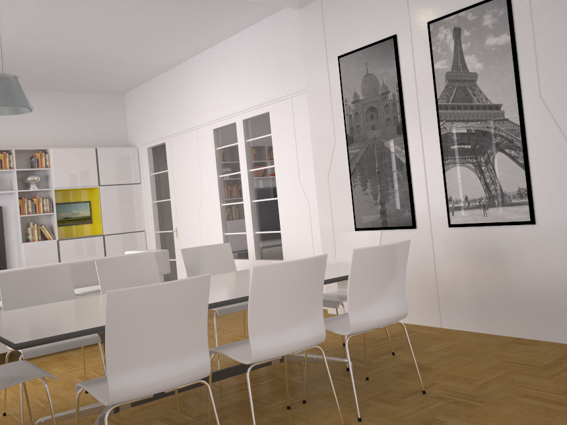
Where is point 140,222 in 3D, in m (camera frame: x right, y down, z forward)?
(-2.49, 0.17, 10.23)

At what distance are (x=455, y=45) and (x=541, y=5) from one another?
0.76 meters

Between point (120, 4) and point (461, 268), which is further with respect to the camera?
point (120, 4)

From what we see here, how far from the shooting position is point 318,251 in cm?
664

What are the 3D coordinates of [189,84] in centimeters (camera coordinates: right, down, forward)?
(-139, -191, 866)

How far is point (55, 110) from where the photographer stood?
387 inches

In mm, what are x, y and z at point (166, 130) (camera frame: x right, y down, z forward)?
(-1873, -1319, 9365)

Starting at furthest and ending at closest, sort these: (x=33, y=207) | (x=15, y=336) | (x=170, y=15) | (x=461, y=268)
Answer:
(x=33, y=207)
(x=170, y=15)
(x=461, y=268)
(x=15, y=336)

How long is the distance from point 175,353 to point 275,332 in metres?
0.54

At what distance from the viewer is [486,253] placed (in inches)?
186

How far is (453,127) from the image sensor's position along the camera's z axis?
485cm

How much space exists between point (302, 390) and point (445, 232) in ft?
6.57

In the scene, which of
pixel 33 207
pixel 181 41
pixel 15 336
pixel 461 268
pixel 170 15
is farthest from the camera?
pixel 33 207

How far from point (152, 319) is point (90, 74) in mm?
7416

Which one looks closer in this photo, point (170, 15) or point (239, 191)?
point (170, 15)

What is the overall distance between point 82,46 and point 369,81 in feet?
13.3

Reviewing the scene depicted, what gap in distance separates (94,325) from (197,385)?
1102 millimetres

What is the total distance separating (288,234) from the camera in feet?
23.2

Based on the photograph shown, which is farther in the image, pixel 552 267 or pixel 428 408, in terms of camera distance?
pixel 552 267

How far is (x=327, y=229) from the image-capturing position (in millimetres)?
6246

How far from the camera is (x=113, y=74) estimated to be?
9.13 m

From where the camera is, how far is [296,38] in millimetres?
6639

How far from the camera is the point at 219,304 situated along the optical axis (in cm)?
314
